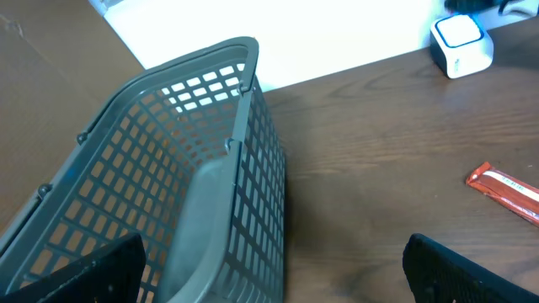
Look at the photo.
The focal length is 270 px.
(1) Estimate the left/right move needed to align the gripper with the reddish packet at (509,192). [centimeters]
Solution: right 34.0 cm
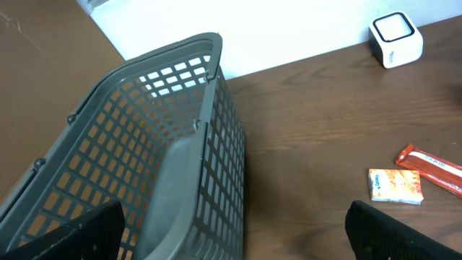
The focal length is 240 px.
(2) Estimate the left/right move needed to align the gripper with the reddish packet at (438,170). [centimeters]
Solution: right 34.1 cm
